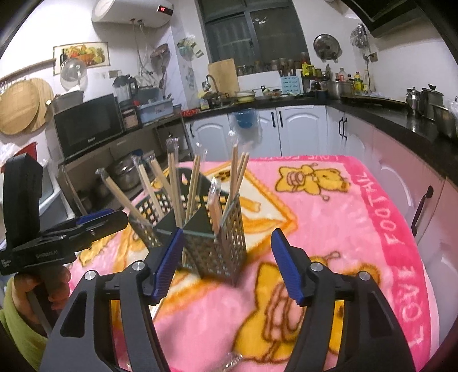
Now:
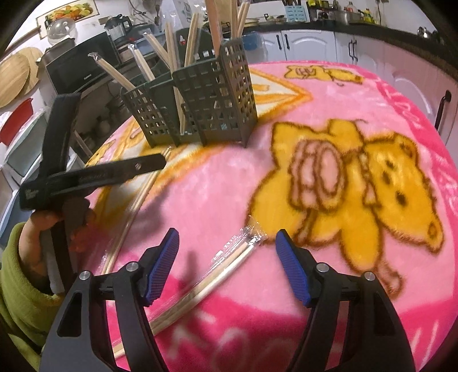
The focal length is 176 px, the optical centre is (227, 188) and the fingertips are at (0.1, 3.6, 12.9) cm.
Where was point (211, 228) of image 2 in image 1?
[209, 349]
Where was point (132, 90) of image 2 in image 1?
[140, 223]
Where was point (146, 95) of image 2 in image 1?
[153, 234]
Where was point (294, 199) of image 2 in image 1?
[266, 334]
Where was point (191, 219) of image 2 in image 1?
[195, 342]
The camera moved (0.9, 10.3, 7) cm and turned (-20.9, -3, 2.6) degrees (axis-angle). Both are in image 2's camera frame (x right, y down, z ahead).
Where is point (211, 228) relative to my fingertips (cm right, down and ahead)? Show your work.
Same point in image 1: (209, 349)
Lens distortion: too large to triangulate
Depth by eye ≈ 14.4 cm
Right of the camera = (x − centre x) × depth ÷ focal length = (211 − 227) × 14.4 ÷ 176 = -1.3 cm
Down from the camera = (y − centre y) × depth ÷ focal length = (228 − 188) × 14.4 ÷ 176 = 3.3 cm
Offset = (right, down, depth) − fingertips = (-1.3, 3.3, 14.4) − (0.1, 3.6, 12.9) = (-1.4, -0.3, 1.5) cm
If I closed now, would that point be between the fingertips? no
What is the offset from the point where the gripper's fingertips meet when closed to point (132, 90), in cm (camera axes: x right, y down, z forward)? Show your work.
Same point in image 1: (140, 223)
Lens distortion: too large to triangulate
Depth by eye ≈ 19.0 cm
Right of the camera ≈ -13.2 cm
Down from the camera ≈ -13.5 cm
Offset = (right, down, depth) − fingertips = (-13.2, -13.5, 19.0) − (0.1, 3.6, 12.9) = (-13.3, -17.1, 6.1) cm
If I closed now, would that point be between the fingertips? no
